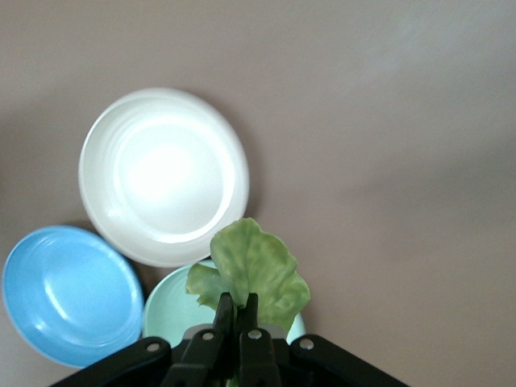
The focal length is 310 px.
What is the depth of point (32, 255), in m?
0.410
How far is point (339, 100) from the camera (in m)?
0.324
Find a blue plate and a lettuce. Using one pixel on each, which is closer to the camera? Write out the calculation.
Blue plate: at (74, 297), depth ~ 42.3 cm
Lettuce: at (253, 261), depth ~ 17.2 cm
Depths: 17.2 < 42.3
Closer to the camera: lettuce
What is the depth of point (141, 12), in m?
0.337
